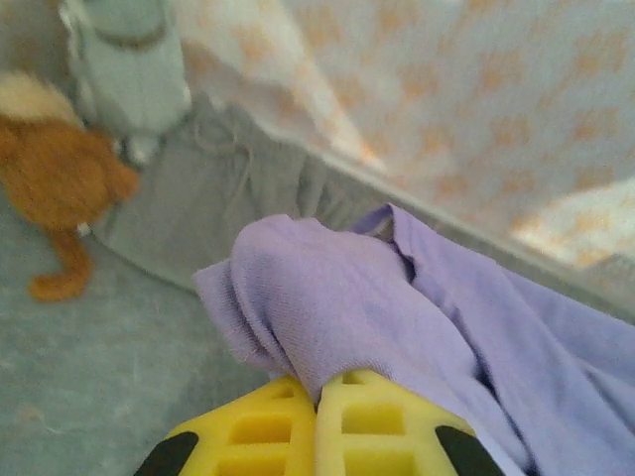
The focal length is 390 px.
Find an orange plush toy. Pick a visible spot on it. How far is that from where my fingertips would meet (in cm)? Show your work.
Where the fingertips would meet: at (317, 383), depth ≈ 9.4 cm
Orange plush toy: at (63, 174), depth ≈ 36.4 cm
Forward = object depth − fingertip depth = 36.4 − 9.4 = 27.0 cm
Right of the fingertips ≈ -23.6 cm
Down from the fingertips ≈ -9.6 cm
Distance = √(forward² + right² + down²) = √(27.0² + (-23.6)² + (-9.6)²) = 37.1 cm
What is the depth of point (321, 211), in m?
0.551
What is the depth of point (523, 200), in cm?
60.1
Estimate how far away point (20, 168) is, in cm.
35.3
